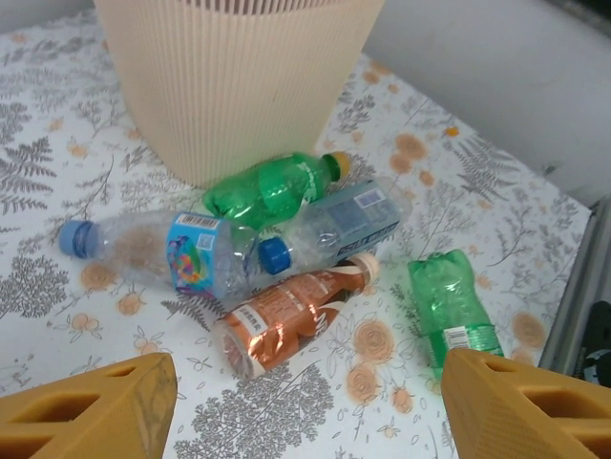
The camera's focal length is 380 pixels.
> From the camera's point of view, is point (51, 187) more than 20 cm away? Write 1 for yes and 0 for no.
1
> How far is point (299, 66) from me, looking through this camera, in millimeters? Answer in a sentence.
The range from the camera to point (299, 66) is 302 mm.
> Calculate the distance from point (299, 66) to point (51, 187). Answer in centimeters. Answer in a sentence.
Measured point to point, point (299, 66) and point (51, 187) are 26.2 cm apart.
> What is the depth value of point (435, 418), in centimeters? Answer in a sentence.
The range from the camera to point (435, 418) is 32.8 cm.
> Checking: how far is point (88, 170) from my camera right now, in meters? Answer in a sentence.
Relative to the camera, point (88, 170) sits at a depth of 0.378 m.
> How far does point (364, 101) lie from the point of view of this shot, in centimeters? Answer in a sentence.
The depth of point (364, 101) is 54.1 cm.
